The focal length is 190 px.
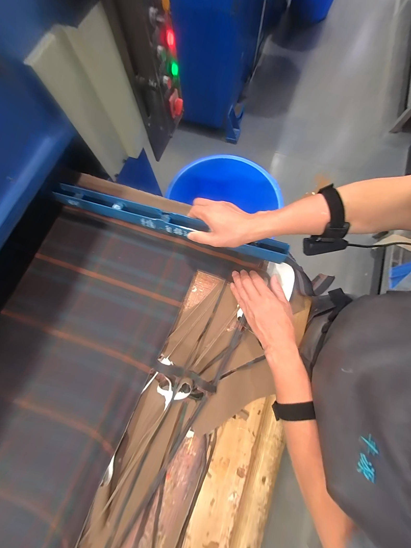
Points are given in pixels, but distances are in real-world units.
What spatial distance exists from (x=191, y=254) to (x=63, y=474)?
0.473 metres

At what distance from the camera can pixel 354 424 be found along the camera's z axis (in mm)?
218

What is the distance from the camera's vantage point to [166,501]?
0.350m

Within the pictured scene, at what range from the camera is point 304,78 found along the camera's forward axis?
175.2 centimetres

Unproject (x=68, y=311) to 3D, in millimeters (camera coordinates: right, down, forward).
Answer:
(-290, 79, 408)

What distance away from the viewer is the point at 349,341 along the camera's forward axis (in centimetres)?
26.4

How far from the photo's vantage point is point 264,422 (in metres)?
0.379

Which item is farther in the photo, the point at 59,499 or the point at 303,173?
the point at 303,173

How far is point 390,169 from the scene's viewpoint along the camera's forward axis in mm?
1529

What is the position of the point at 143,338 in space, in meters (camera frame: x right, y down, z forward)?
(-0.127, 0.133, 0.396)

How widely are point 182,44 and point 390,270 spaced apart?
189.5 cm

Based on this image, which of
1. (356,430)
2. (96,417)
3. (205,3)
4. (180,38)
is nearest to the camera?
(356,430)

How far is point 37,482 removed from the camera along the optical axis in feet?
1.134

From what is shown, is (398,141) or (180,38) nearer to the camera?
(180,38)

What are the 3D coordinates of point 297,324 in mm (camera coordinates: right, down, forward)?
(208, 116, 439)

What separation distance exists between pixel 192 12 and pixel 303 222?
157.5 cm

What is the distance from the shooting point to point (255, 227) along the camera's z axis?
0.329 metres

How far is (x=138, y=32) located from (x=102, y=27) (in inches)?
3.95

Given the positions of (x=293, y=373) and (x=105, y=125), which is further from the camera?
(x=105, y=125)

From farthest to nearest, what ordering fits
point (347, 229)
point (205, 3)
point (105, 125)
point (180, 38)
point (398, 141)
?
point (398, 141) → point (180, 38) → point (205, 3) → point (105, 125) → point (347, 229)

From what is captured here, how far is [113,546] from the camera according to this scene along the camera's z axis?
0.329 meters

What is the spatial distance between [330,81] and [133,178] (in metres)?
1.856

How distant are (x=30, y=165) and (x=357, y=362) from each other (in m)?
0.656
